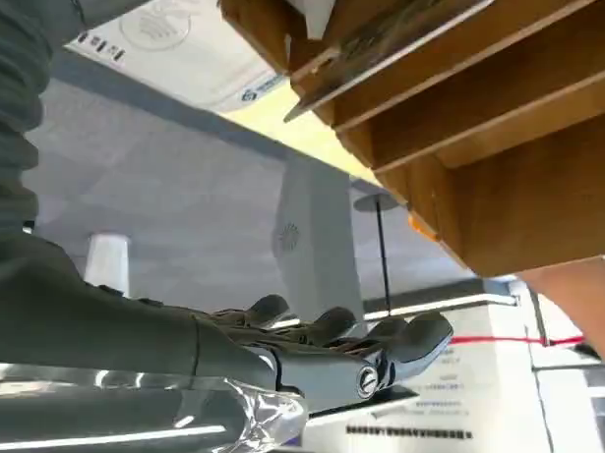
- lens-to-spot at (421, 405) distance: 211.6 inches
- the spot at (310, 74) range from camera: 5.9 inches
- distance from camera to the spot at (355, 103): 6.3 inches
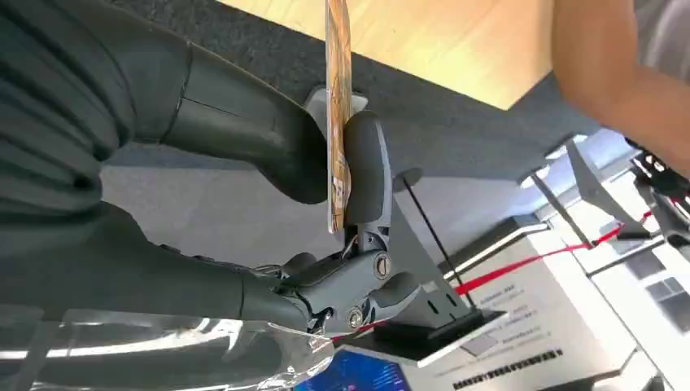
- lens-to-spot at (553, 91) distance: 91.3 inches
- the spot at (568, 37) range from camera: 16.9 inches
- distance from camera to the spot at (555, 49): 18.0 inches
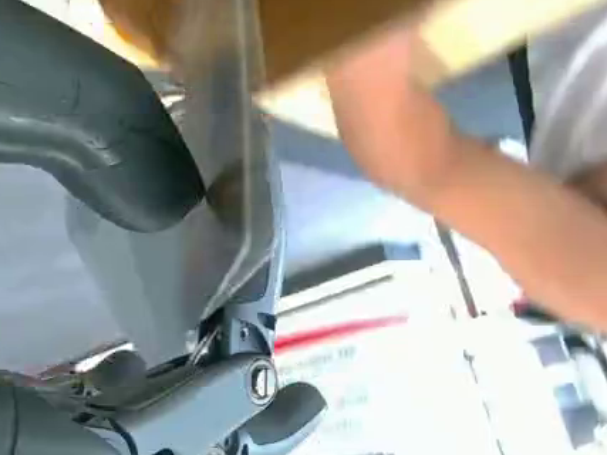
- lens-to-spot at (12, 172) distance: 86.1 inches
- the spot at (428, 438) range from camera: 208.2 inches
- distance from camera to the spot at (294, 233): 170.1 inches
